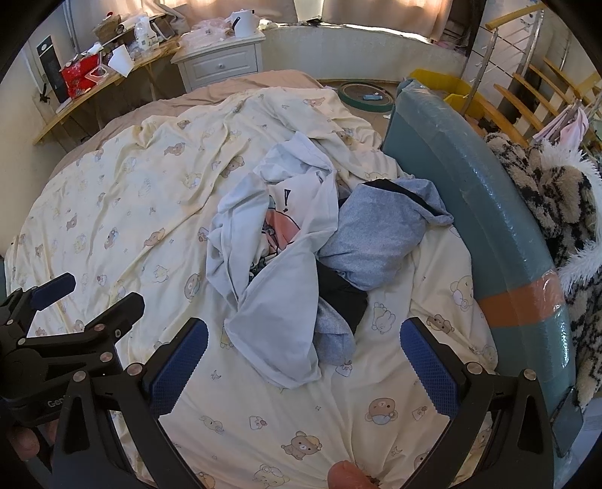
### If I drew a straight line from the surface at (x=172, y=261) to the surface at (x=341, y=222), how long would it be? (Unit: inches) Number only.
13.4

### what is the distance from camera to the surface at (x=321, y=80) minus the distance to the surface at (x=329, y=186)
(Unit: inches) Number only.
43.6

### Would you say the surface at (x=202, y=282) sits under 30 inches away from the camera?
Yes

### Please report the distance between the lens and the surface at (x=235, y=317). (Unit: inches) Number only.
13.7

